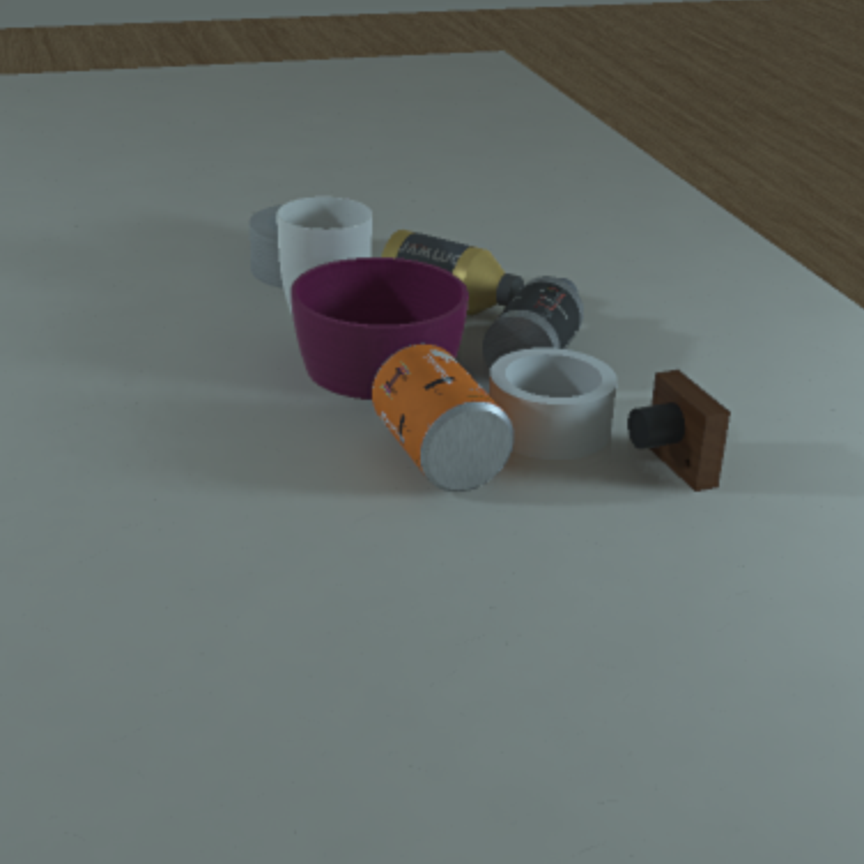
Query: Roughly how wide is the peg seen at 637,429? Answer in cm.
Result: 3.1 centimetres.
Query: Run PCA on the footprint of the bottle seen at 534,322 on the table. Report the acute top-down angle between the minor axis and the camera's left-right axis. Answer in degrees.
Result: 19°.
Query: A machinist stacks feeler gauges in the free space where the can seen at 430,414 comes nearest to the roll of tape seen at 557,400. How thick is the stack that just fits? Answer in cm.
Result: 1.5 centimetres.
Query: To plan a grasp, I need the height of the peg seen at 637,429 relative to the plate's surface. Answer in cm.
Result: 3.1 centimetres.
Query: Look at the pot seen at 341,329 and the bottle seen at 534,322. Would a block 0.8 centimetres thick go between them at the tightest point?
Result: Yes.
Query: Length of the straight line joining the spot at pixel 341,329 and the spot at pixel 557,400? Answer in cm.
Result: 18.6 centimetres.
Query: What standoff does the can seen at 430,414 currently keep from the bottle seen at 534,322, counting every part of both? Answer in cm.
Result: 8.1 centimetres.
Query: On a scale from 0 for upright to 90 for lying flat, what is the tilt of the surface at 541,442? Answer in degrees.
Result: 0°.
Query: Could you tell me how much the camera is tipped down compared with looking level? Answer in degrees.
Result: 29°.
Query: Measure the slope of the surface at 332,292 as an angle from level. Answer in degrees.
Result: 83°.
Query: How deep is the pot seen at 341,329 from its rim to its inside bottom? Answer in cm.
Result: 6.8 centimetres.
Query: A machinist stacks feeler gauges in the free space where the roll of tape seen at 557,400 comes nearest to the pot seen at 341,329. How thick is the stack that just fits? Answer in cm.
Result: 5.1 centimetres.
